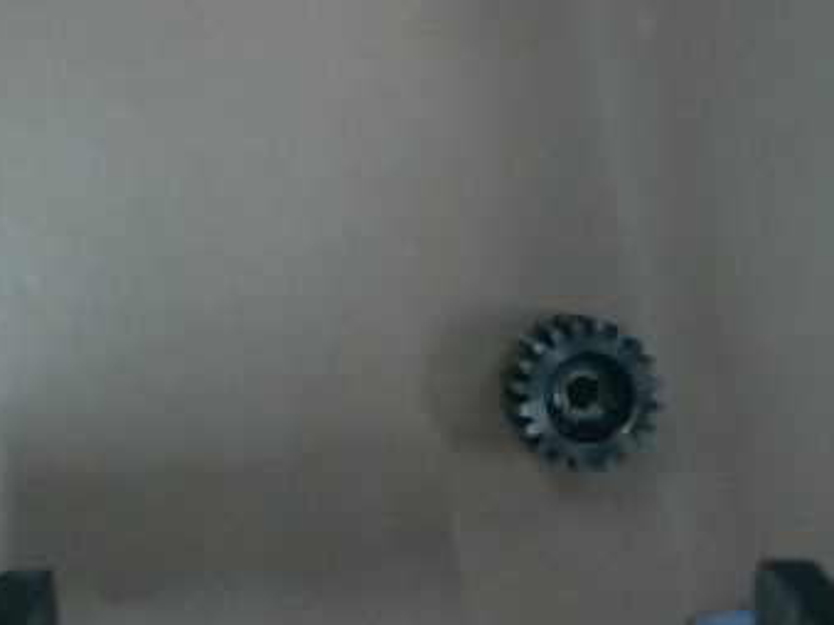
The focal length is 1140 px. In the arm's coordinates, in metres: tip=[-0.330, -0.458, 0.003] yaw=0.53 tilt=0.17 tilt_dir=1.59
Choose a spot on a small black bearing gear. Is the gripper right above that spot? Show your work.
Small black bearing gear: pixel (579, 387)
Going straight down, the gripper lands at: (385, 565)
Error right in the picture ≈ 0.030 m
Error up in the picture ≈ 0.027 m
Picture right, in the arm's axes = (cos(yaw), sin(yaw)) = (cos(0.53), sin(0.53)) = (0.863, 0.506)
Picture up, in the arm's axes = (-sin(yaw), cos(yaw)) = (-0.506, 0.863)
Move = error right × picture right + error up × picture up = 0.030 × (0.863, 0.506) + 0.027 × (-0.506, 0.863) = (0.012, 0.038) m
New position = tip + move = (-0.330, -0.458) + (0.012, 0.038) = (-0.318, -0.420) m
Distance to move = √(0.012² + 0.038²) = 0.040 m
Lined up (within 0.02 m)? 0.040 ≥ 0.02, so no
